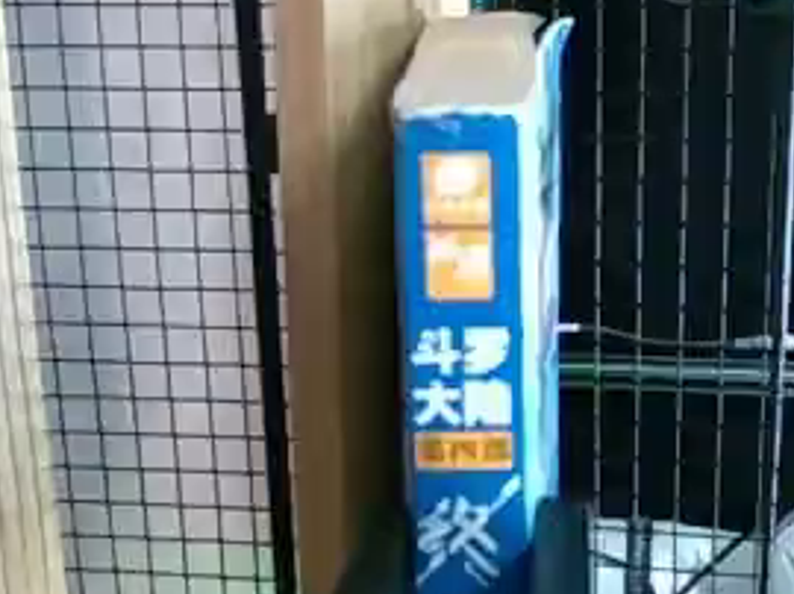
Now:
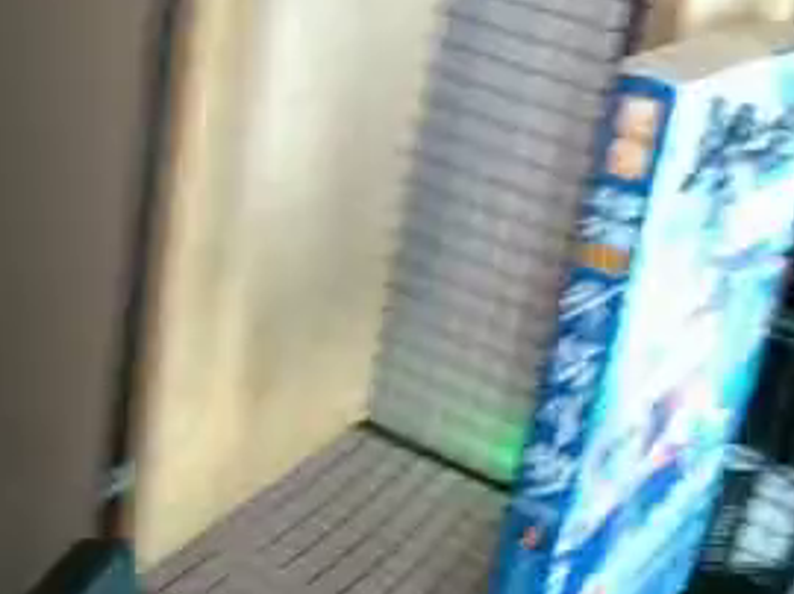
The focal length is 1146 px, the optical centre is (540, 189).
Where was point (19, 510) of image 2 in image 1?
out of view
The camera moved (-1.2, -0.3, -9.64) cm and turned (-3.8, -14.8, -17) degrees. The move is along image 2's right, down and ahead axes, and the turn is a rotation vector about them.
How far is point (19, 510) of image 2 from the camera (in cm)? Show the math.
In image 1: out of view, so can't triangulate
Depth by eye ~ 36.3 cm
